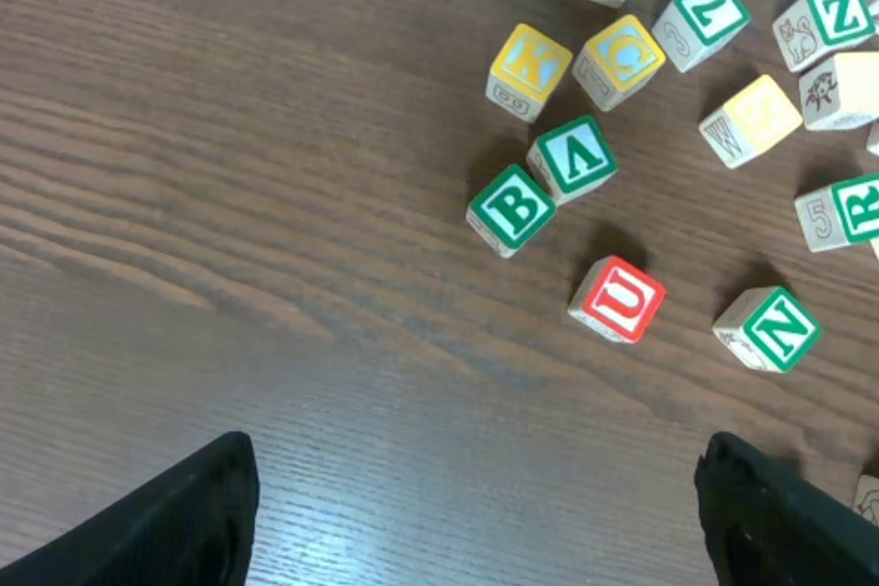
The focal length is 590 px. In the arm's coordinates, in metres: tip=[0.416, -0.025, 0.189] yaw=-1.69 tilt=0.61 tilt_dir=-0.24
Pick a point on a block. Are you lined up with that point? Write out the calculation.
Block: pixel (754, 121)
Going straight down, the gripper lands at: (436, 385)
Offset right in the picture ≈ 0.149 m
Offset up in the picture ≈ 0.128 m
Picture right, in the arm's axes = (cos(yaw), sin(yaw)) = (cos(-1.69), sin(-1.69)) = (-0.119, -0.993)
Picture up, in the arm's axes = (-sin(yaw), cos(yaw)) = (0.993, -0.119)
Move = offset right × picture right + offset up × picture up = 0.149 × (-0.119, -0.993) + 0.128 × (0.993, -0.119) = (0.109, -0.163) m
Goal = tip + move = (0.416, -0.025) + (0.109, -0.163) = (0.525, -0.188) m
Length of the move = √(0.109² + (-0.163)²) = 0.196 m
Lined up (within 0.02 m)? 0.196 ≥ 0.02, so no
